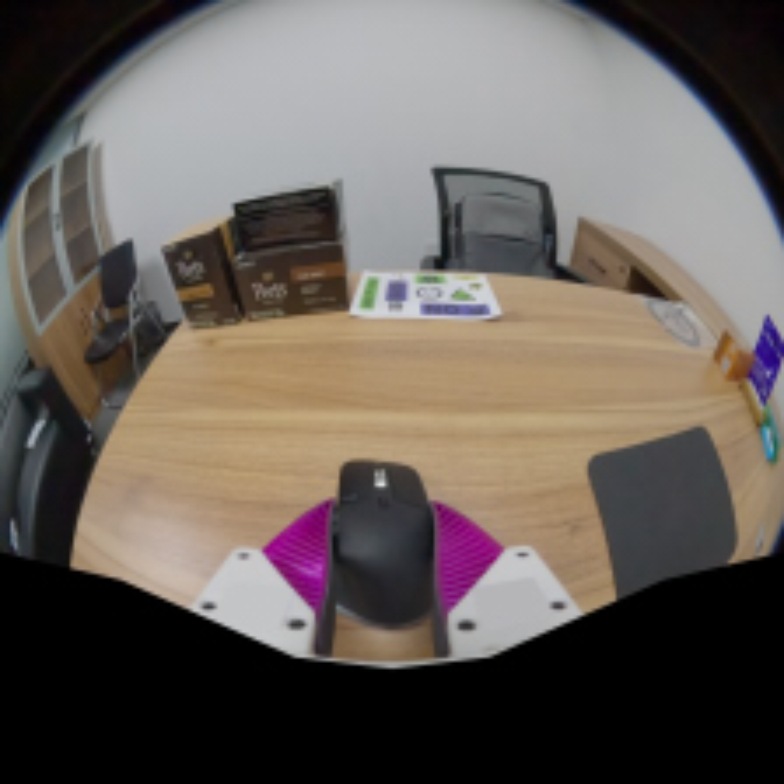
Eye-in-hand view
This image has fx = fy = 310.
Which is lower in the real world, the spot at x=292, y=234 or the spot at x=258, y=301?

the spot at x=258, y=301

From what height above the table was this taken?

21.3 cm

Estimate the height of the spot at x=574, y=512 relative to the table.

0.0 cm

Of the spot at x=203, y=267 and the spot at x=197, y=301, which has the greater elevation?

the spot at x=203, y=267

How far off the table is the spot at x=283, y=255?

9.0 cm

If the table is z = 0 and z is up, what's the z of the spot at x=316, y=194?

16.0 cm

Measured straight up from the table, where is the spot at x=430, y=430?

0.0 cm

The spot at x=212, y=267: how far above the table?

9.4 cm

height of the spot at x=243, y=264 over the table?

8.7 cm

